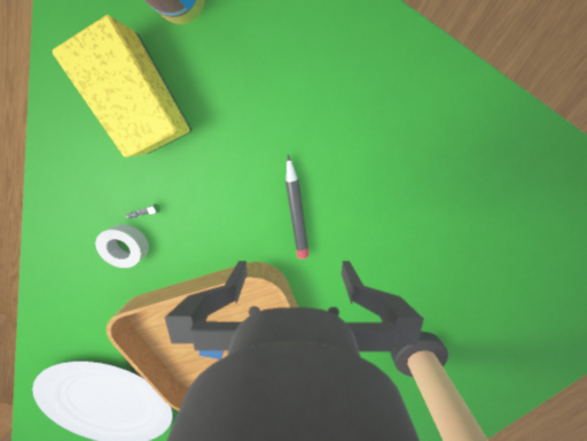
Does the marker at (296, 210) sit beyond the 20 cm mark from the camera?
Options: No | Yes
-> Yes
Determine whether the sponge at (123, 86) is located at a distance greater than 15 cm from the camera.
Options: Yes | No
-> Yes
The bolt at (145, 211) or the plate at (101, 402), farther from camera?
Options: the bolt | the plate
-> the plate
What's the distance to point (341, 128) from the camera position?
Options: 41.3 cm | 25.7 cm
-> 25.7 cm
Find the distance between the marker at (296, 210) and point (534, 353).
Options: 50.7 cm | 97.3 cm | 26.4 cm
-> 50.7 cm
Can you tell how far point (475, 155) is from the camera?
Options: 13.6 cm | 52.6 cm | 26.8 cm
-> 26.8 cm
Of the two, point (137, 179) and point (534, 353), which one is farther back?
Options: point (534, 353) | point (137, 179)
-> point (534, 353)
